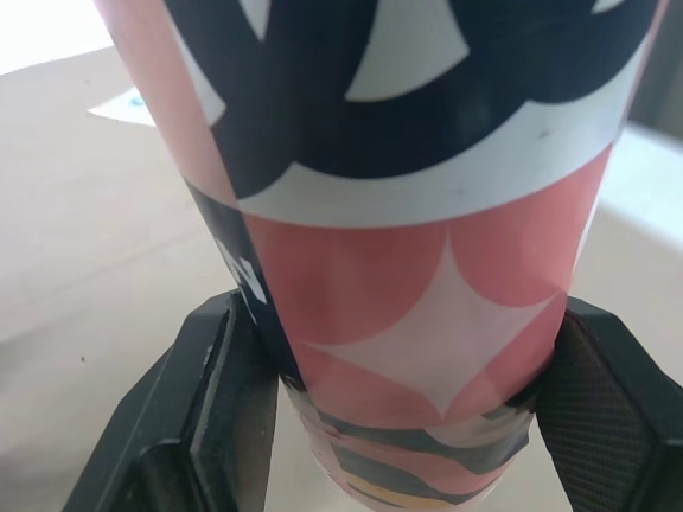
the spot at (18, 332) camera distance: 0.204 metres.
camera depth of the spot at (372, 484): 0.083 metres.
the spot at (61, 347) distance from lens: 0.195 metres.
